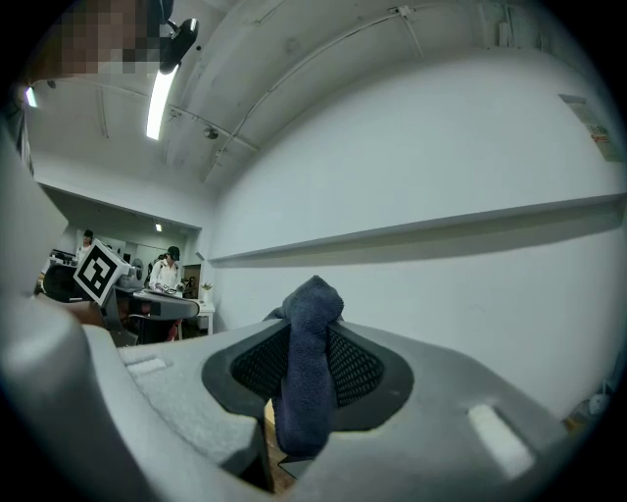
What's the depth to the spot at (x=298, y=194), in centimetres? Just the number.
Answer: 112.3
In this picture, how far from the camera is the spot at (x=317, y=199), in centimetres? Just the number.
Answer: 98.4
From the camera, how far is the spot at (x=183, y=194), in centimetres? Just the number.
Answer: 228.0
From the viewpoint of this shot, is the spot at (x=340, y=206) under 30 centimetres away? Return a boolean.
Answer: False
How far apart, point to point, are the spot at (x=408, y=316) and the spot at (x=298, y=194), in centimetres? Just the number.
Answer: 109.5
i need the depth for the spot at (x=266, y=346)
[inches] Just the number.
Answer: 2.8
